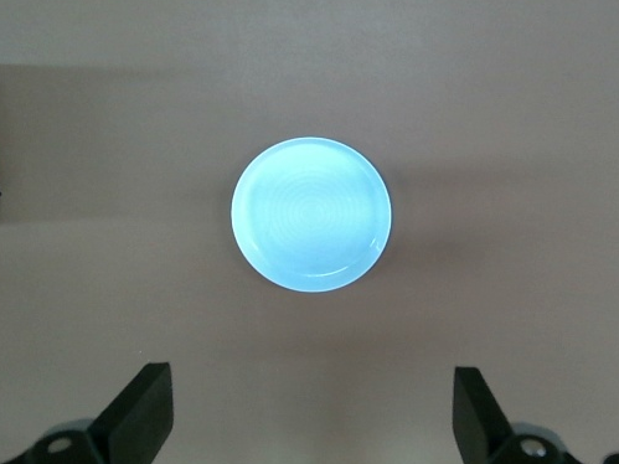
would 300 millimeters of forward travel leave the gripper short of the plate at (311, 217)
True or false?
True.
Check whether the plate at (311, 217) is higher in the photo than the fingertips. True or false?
True.
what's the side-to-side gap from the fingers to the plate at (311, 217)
2.9 centimeters left.
